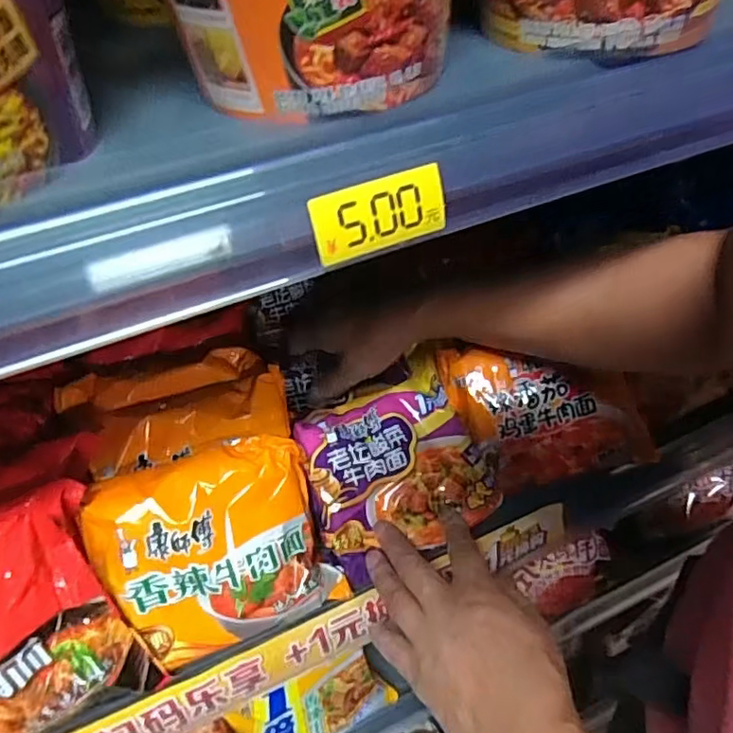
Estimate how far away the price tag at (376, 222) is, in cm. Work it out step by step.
Opposite edges: (313, 235), (444, 196)
True span ≈ 4.9 cm
Span in pixels = √((444 - 313)² + (235 - 196)²) = 137 px
Focal length ≈ 580 px
Depth = focal length × true span / span in pixels = 580 × 4.9 / 137 = 20.7 cm
